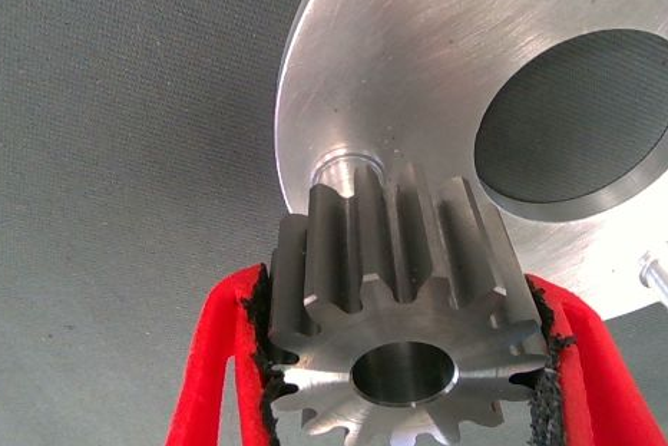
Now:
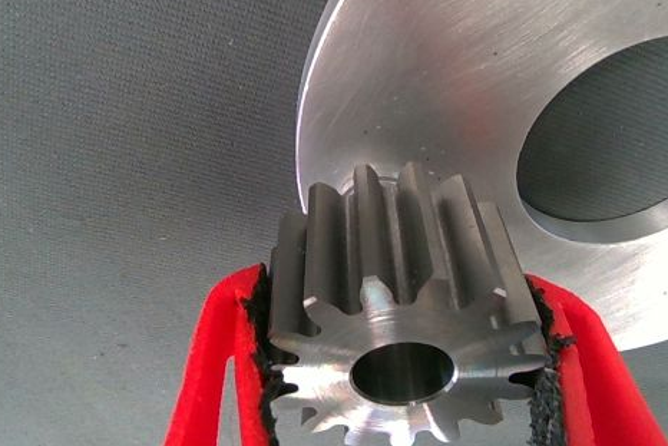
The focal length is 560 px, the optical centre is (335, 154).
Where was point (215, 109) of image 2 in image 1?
[147, 103]
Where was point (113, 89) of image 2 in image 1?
[53, 83]
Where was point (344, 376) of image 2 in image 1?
moved
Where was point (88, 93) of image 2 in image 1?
[30, 87]
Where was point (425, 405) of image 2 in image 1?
moved
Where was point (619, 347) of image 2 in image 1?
hidden
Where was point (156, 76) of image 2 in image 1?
[92, 72]
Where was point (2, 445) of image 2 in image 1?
out of view
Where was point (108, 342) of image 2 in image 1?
[55, 323]
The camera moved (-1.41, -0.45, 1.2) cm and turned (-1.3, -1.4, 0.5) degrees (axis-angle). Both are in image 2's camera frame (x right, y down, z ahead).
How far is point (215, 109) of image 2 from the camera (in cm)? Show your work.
Match in image 1: (147, 103)
Lens distortion: small
Without the rotation = (147, 103) rotated by (1.3, 1.4, -0.5) degrees = (161, 92)
Parallax in x = 161 - 215 = -54 px
Pixels from centre = 161 - 335 = -174 px
Depth = (focal length * move right - pixels from centre * move ahead) / parallax = (560 * (-1.41) - (-174) * 1.2) / (-54) = (-789.6 - (-208.8)) / (-54) = -580.8 / (-54) = 10.8 cm
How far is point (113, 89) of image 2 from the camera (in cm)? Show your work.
Match in image 1: (53, 83)
Lens distortion: small
Without the rotation = (53, 83) rotated by (1.3, 1.4, -0.5) degrees = (68, 73)
Parallax in x = 68 - 113 = -45 px
Pixels from centre = 68 - 335 = -267 px
Depth = (focal length * move right - pixels from centre * move ahead) / parallax = (560 * (-1.41) - (-267) * 1.2) / (-45) = (-789.6 - (-320.4)) / (-45) = -469.2 / (-45) = 10.4 cm
